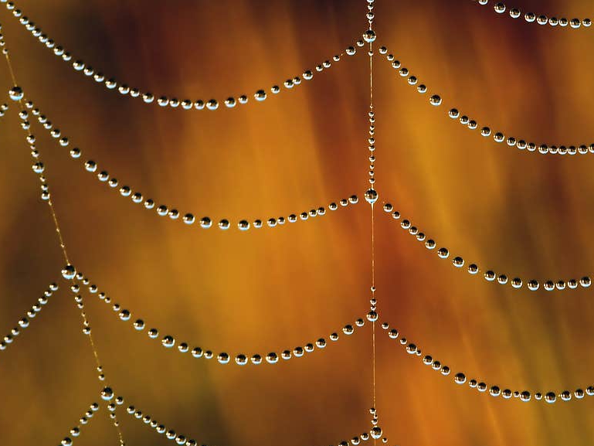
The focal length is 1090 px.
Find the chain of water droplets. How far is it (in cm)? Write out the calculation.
Position in the image: (165, 208)
Edge pixels: (26, 106), (355, 203)
Apparent size = sqrt((355 - 26)**2 + (203 - 106)**2) = 343 px
Real size ~ 2.0 cm
Depth = focal length * real size / apparent size = 1090 * 2.0 / 343 = 6.4 cm
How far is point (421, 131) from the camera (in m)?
0.066
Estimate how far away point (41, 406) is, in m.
0.068
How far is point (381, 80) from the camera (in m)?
0.065
